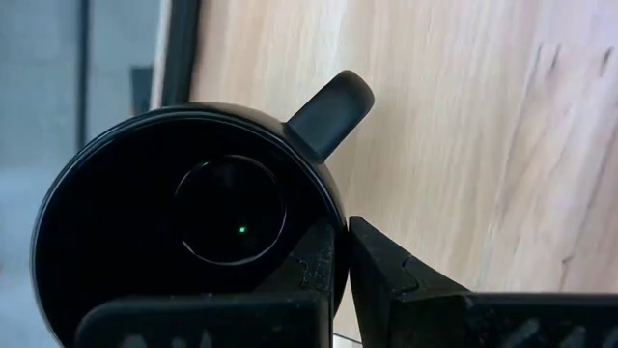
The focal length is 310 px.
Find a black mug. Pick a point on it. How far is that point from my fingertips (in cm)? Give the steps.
Where the fingertips would meet: at (340, 231), depth ≈ 11.0 cm
Black mug: at (183, 227), depth ≈ 14.3 cm
Ahead = object depth - fingertip depth = 14.3 - 11.0 = 3.3 cm
Right of the fingertips ≈ -6.9 cm
Down from the fingertips ≈ 0.4 cm
Straight-line distance = √(ahead² + right² + down²) = √(3.3² + (-6.9)² + 0.4²) = 7.7 cm
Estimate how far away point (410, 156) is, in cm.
19.4
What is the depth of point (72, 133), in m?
1.58
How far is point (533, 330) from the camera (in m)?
0.04
